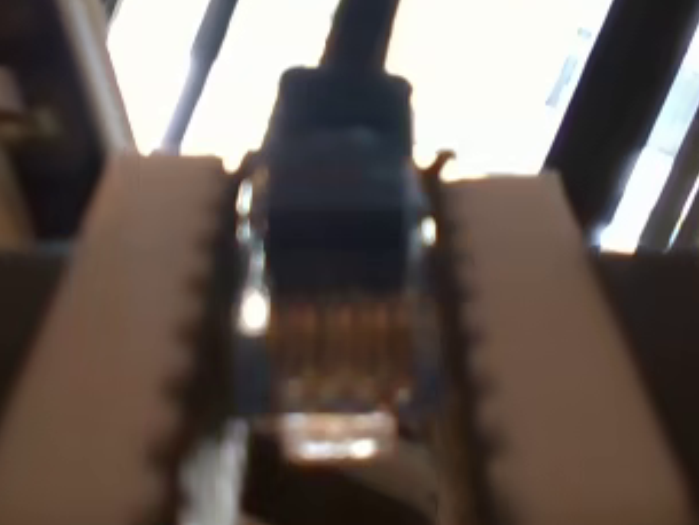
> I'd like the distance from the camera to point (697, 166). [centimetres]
288.6 cm.
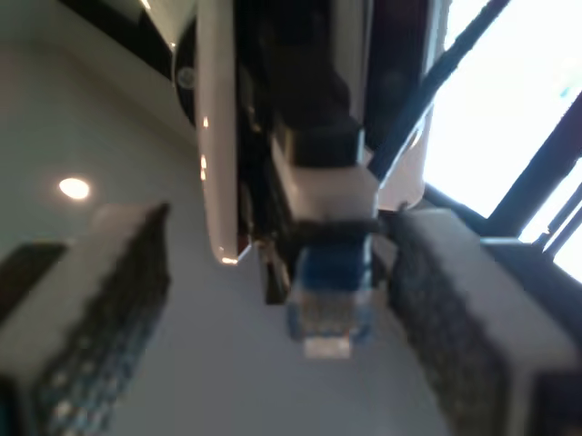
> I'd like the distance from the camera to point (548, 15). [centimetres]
270.8 cm.
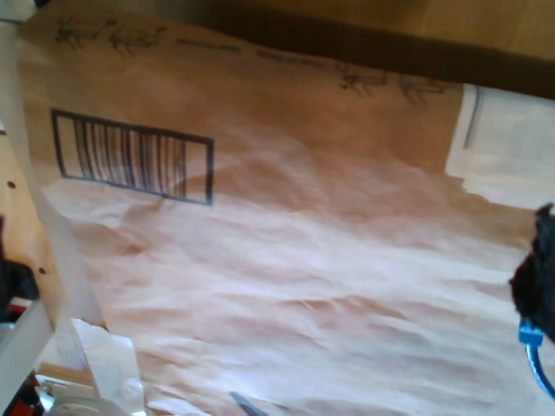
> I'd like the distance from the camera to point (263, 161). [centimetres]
23.1 cm.
